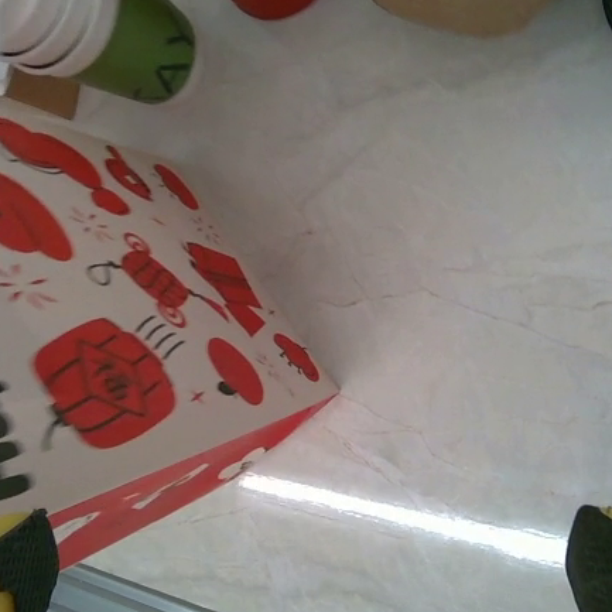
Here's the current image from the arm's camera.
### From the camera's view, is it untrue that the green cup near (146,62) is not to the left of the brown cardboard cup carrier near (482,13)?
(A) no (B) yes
(B) yes

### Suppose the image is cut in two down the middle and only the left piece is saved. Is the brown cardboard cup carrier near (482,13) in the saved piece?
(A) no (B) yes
(A) no

